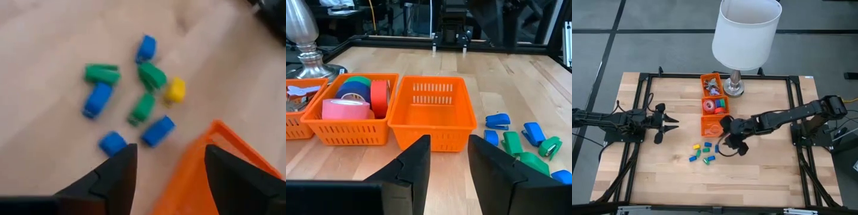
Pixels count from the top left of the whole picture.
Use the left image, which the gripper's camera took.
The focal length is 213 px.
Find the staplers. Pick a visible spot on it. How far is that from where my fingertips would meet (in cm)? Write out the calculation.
Where the fingertips would meet: at (174, 154), depth ≈ 10.9 cm
Staplers: at (144, 108), depth ≈ 23.2 cm
Ahead = object depth - fingertip depth = 23.2 - 10.9 = 12.3 cm
Right of the fingertips ≈ -2.1 cm
Down from the fingertips ≈ -2.9 cm
Total distance = sqrt(ahead^2 + right^2 + down^2) = sqrt(12.3^2 + (-2.1)^2 + (-2.9)^2) = 12.8 cm
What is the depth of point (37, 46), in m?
0.22
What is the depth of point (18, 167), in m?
0.19
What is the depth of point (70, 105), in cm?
22.2
